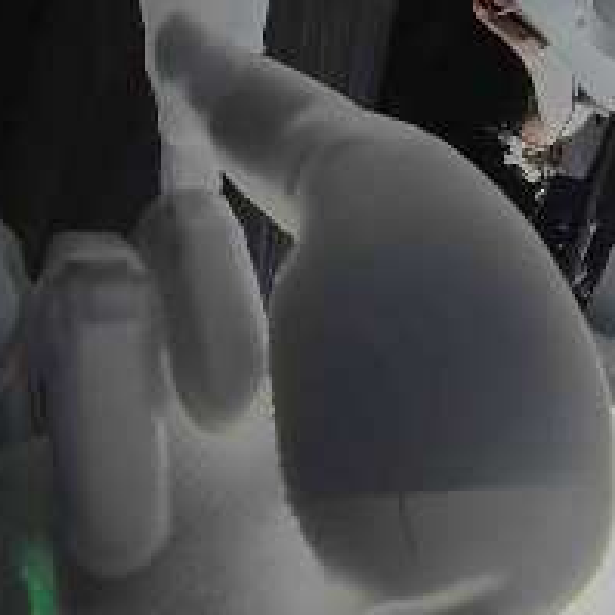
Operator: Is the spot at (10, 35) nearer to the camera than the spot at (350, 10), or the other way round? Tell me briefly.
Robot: the spot at (10, 35)
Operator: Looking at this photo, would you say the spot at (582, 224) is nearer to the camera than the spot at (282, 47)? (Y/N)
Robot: Y
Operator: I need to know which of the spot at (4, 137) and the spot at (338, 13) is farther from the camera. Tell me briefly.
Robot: Probably the spot at (338, 13).
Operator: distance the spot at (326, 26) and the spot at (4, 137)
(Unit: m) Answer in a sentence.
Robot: It comes to 1.33 m.
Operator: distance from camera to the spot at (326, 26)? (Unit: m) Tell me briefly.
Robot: About 1.46 m.
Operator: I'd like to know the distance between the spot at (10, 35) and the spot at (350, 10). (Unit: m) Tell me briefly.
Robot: Roughly 1.58 m in a straight line.
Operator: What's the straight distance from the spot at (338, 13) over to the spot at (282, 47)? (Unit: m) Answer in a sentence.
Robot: It's about 0.48 m.
